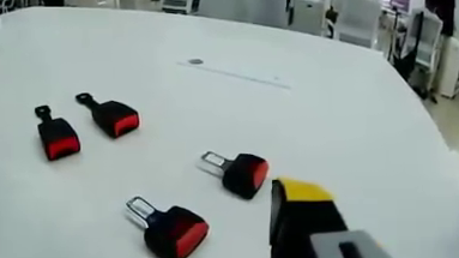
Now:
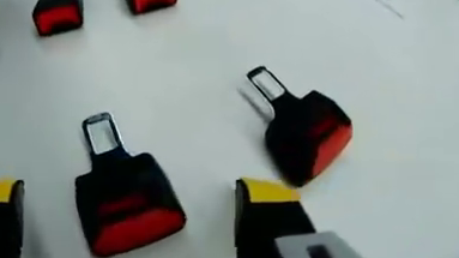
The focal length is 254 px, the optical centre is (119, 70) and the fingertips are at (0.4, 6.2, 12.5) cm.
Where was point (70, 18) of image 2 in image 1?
[71, 146]
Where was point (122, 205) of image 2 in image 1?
[177, 229]
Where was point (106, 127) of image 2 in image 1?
[141, 202]
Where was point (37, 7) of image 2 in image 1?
[46, 140]
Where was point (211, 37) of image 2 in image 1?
[169, 142]
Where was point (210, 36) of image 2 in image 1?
[168, 142]
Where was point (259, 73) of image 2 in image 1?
[208, 155]
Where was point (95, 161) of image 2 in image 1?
[148, 220]
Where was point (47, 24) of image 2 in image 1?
[54, 152]
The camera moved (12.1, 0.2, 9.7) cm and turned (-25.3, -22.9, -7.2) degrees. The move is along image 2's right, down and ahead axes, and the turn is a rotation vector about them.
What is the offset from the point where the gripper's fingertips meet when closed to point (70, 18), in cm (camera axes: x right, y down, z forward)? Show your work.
Same point in image 1: (71, 146)
Lens distortion: small
With the camera's turn undone = (71, 146) rotated by (25.3, 22.9, 7.2) degrees = (173, 30)
Shift in x = 173 - 70 = 103 px
Pixels from centre = 173 - 119 = 54 px
Depth = (focal length × move right - pixels from centre × move ahead) / shift = (254 × 12.1 - 54 × 9.7) / 103 = (3073.4 - 523.8) / 103 = 2549.6 / 103 = 24.8 cm
Right of the camera ≈ -4.9 cm
Down from the camera ≈ -5.2 cm
From the fingertips = (right, down, depth) - fingertips = (-4.9, -5.2, 24.8) - (0.4, 6.2, 12.5) = (-5.3, -11.4, 12.3) cm
Between the fingers? no
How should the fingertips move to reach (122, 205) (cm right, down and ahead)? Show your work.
Same point in image 1: (177, 229)
Lens distortion: large, but it mostly cancels out here
With the camera's turn undone = (177, 229) rotated by (25.3, 22.9, 7.2) degrees = (266, 124)
Shift in x = 266 - 122 = 144 px
Pixels from centre = 266 - 119 = 147 px
Depth = (focal length × move right - pixels from centre × move ahead) / shift = (254 × 12.1 - 147 × 9.7) / 144 = (3073.4 - 1425.9) / 144 = 1647.5 / 144 = 11.4 cm
Right of the camera ≈ 0.1 cm
Down from the camera ≈ 6.7 cm
From the fingertips = (right, down, depth) - fingertips = (0.1, 6.7, 11.4) - (0.4, 6.2, 12.5) = (-0.3, 0.5, -1.1) cm
Between the fingers? yes
